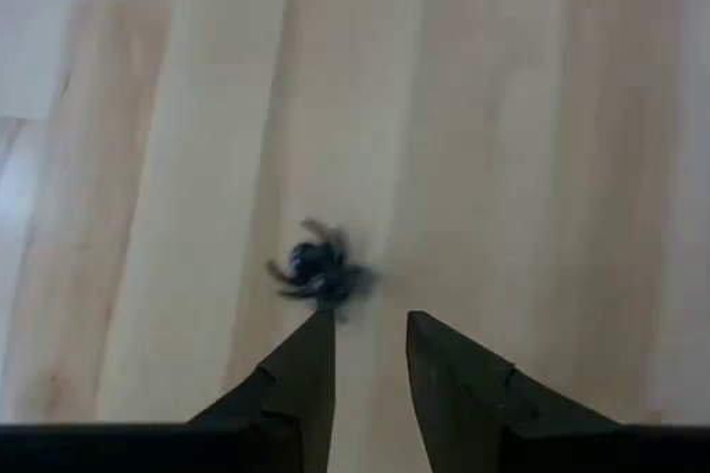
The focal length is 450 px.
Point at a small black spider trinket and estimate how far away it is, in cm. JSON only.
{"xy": [320, 270], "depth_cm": 14.2}
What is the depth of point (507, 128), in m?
0.14
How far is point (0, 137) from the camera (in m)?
0.17
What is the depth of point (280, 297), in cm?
14.6
